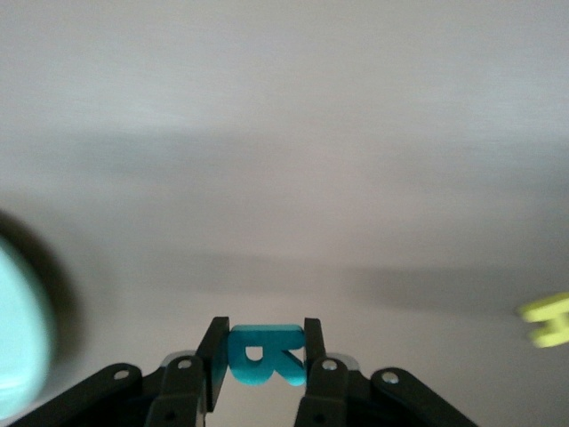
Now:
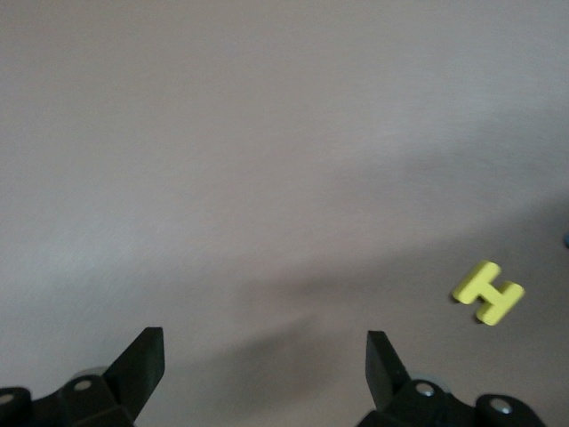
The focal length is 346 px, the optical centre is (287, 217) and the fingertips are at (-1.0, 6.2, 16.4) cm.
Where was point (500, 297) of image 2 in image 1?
[565, 328]
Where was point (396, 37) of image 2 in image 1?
out of view
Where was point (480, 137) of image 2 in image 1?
out of view
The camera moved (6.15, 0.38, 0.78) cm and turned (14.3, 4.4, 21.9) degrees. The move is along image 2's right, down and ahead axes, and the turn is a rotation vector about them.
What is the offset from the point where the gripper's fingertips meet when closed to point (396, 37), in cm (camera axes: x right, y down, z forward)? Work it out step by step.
Same point in image 1: out of view, so can't triangulate
Estimated depth ≈ 21.7 cm
Right of the camera ≈ 7.0 cm
Down from the camera ≈ -11.4 cm
From the fingertips = (right, down, depth) − fingertips = (7.0, -11.4, 21.7) − (-1.0, 6.2, 16.4) = (8.0, -17.6, 5.3) cm
Would the fingertips close on that exact spot? no
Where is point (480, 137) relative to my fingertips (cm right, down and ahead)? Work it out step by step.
Same point in image 1: out of view, so can't triangulate
Estimated depth ≈ 21.7 cm
Right of the camera ≈ 12.3 cm
Down from the camera ≈ -5.1 cm
From the fingertips = (right, down, depth) − fingertips = (12.3, -5.1, 21.7) − (-1.0, 6.2, 16.4) = (13.3, -11.3, 5.3) cm
Would the fingertips close on that exact spot? no
